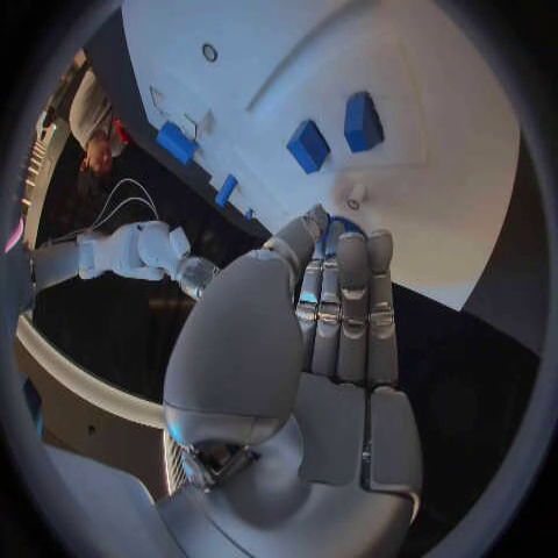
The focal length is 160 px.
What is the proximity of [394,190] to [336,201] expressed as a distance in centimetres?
5.6

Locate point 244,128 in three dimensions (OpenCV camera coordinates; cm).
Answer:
(-3.0, -10.0, 10.7)

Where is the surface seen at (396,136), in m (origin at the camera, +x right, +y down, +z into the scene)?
(0.052, -0.051, 0.047)

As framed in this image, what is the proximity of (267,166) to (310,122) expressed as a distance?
0.08 m

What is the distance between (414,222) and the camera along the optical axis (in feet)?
0.28

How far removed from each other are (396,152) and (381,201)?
0.142 ft

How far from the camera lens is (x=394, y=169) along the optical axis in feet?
0.22

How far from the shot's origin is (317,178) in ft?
0.38

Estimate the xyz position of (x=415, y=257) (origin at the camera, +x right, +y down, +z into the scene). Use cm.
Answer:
(12.5, -1.4, 11.1)

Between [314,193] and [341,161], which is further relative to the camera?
[314,193]

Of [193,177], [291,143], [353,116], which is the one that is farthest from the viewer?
[193,177]

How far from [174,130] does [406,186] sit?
0.843 feet

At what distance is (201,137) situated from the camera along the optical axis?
0.505 feet

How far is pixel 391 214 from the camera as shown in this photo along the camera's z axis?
96mm

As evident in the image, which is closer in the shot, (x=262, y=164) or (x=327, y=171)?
(x=327, y=171)

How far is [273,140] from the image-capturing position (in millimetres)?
103

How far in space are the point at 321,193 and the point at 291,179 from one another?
3.1 cm

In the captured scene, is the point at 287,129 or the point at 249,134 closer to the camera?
the point at 287,129

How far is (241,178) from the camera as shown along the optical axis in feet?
0.61

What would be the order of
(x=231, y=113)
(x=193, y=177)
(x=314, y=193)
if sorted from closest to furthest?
(x=231, y=113), (x=314, y=193), (x=193, y=177)

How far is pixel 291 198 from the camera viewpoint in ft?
0.56

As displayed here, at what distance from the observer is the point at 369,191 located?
0.307 feet

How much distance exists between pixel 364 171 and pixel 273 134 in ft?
0.22
